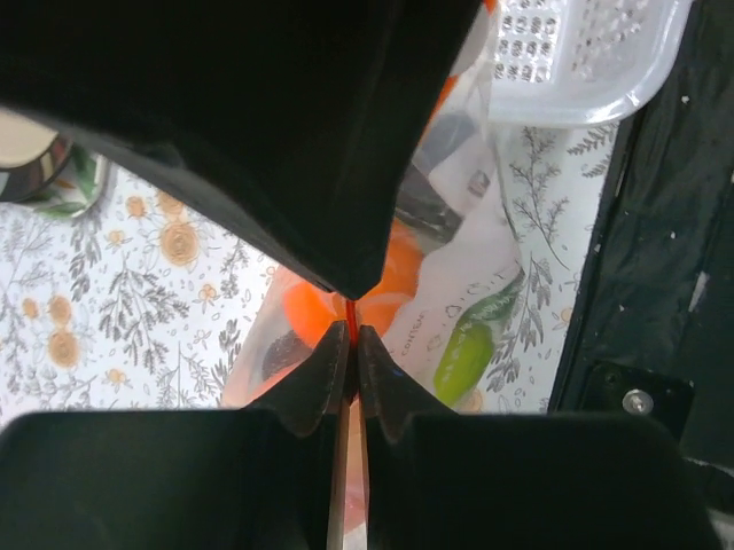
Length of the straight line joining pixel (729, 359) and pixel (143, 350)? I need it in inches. Approximately 19.0 inches.
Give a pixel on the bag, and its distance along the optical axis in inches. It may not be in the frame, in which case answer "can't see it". (459, 258), 7.1 inches
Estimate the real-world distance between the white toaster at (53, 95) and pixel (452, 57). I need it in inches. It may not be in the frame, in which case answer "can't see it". can't see it
